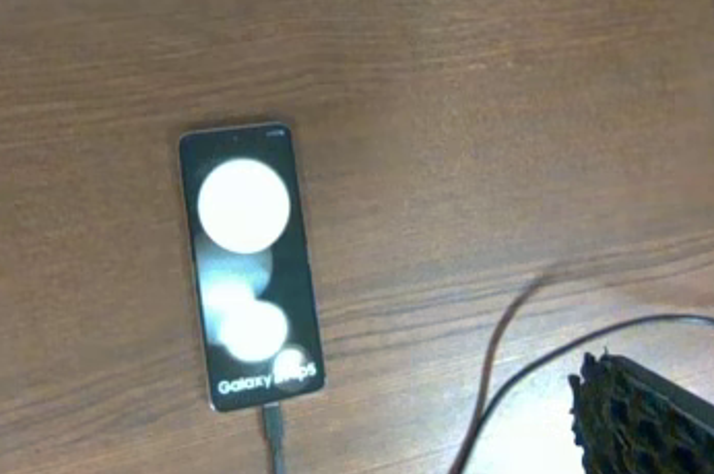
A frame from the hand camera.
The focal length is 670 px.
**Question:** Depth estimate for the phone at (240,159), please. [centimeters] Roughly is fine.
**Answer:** The camera sees the phone at (240,159) at a depth of 41 cm.

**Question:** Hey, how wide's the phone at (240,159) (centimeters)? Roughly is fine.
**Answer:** For the phone at (240,159), the width is 7 cm.

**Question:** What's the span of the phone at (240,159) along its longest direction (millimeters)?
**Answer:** The estimate for the length of the phone at (240,159) is 163 mm.

